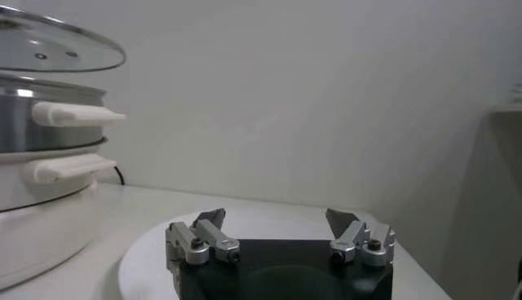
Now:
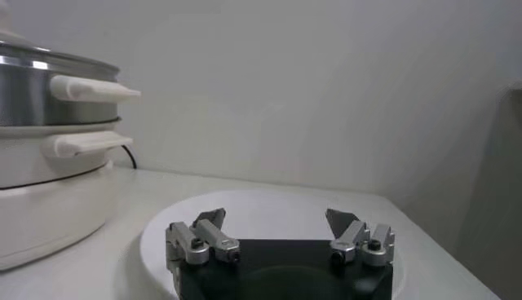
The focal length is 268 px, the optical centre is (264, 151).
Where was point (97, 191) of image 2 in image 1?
[79, 214]
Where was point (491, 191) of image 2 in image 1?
[474, 208]
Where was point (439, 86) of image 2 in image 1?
[421, 106]
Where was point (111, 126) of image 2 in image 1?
[95, 148]
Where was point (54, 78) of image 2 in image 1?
[36, 105]
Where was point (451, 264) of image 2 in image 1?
[430, 285]
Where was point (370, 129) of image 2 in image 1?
[356, 147]
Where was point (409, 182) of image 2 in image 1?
[395, 199]
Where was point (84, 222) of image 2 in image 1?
[64, 245]
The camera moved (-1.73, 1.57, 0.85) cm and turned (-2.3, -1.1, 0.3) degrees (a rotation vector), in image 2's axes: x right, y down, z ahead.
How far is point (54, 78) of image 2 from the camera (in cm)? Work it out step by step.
Match in image 1: (36, 105)
Lens distortion: small
Corrected for the turn = (36, 105) rotated by (2.3, 1.1, -0.3) degrees = (43, 96)
Shift in y = 96 - 78 = 18 px
Pixels from centre = 96 - 151 = -55 px
Depth = (focal length * move down - pixels from centre * move ahead) / shift = (268 * 1.57 - (-55) * 0.85) / 18 = (420.76 - (-46.75)) / 18 = 467.51 / 18 = 26.0 cm
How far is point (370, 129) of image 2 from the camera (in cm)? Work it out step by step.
Match in image 1: (356, 147)
Lens distortion: small
Corrected for the turn = (356, 147) rotated by (2.3, 1.1, -0.3) degrees = (362, 136)
Shift in x = 362 - 370 = -8 px, too small to triangulate
Estimated depth ≈ 61.1 cm
